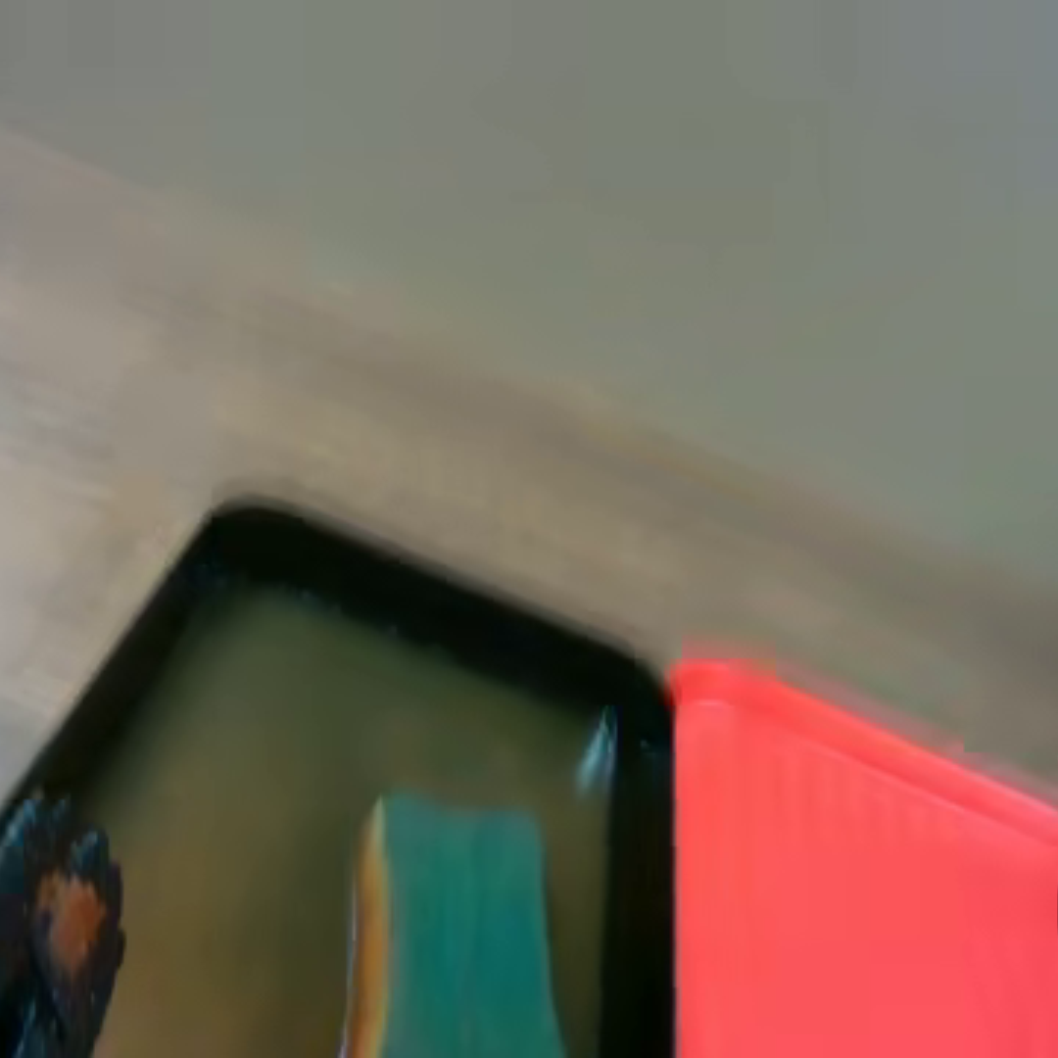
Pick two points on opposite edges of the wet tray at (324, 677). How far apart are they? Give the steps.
Actual span ~ 20.7 cm
Opposite edges: (25, 779), (671, 783)
Span in the image = sqrt((671 - 25)**2 + (783 - 779)**2) = 646 px
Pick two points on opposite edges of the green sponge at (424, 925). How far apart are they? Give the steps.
Actual span ~ 5.4 cm
Opposite edges: (357, 925), (545, 925)
Span in the image = 545 - 357 = 188 px
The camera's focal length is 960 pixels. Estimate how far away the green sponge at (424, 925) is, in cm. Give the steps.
Distance from the camera = focal length * actual span / span in the image = 960 * 5.4 / 188 = 27.6 cm
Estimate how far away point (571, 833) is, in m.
0.348
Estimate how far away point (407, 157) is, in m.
0.556
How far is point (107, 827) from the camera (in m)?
0.274
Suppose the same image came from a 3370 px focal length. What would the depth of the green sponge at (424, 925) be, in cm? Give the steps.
Distance from the camera = focal length * actual span / span in the image = 3370 * 5.4 / 188 = 96.8 cm
